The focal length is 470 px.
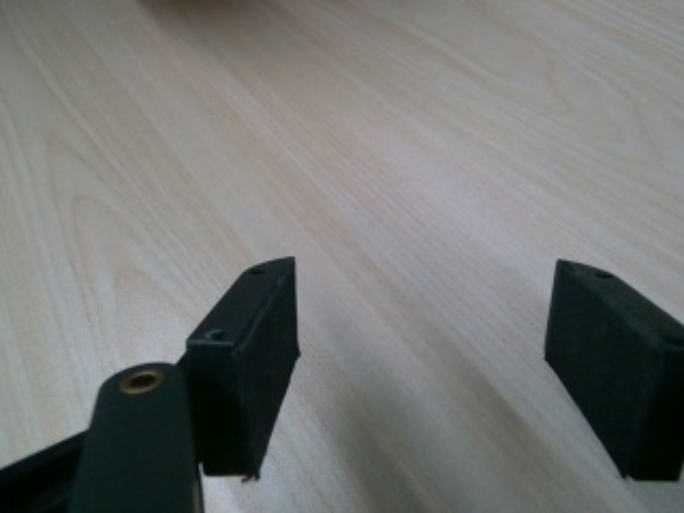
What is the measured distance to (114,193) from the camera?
178 mm

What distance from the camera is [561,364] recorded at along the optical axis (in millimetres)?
102

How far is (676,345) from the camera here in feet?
0.209

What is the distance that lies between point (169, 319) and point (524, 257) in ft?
0.360

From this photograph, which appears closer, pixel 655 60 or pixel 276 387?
pixel 276 387

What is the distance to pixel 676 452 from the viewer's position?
0.219 ft

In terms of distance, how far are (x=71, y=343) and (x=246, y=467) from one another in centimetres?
9.9

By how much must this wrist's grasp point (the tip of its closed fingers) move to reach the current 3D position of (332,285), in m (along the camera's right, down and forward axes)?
(-0.020, 0.002, 0.032)

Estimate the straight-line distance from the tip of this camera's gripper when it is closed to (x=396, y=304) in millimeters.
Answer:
27

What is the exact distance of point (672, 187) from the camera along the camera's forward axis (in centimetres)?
14.5

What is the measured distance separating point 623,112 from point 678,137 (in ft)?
0.070

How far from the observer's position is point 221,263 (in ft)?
0.505

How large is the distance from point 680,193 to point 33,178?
23.5 cm

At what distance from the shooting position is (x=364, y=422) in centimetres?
12.0

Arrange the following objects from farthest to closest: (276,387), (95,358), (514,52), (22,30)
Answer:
(22,30)
(514,52)
(95,358)
(276,387)

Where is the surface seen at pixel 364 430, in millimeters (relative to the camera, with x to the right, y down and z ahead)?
(6, 45, 119)

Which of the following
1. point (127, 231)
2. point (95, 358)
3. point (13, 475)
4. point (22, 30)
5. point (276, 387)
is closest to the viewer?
point (13, 475)

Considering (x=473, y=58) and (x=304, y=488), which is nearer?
(x=304, y=488)

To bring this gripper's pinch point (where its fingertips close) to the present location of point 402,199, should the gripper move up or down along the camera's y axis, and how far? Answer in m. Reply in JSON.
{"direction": "up", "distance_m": 0.026}

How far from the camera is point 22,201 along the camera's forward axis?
7.19 inches

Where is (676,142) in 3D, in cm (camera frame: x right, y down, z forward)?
(11.8, -4.1, 15.4)

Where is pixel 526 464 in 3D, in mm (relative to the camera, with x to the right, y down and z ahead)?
(45, 50, 108)

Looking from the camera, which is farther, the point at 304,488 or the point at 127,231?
the point at 127,231

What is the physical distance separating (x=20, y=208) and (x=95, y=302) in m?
0.059

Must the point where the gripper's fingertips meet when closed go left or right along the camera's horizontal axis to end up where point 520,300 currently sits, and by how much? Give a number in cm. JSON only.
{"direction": "right", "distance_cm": 3.4}

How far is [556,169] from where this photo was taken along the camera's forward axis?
6.12 inches

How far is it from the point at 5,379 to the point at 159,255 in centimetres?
5.5
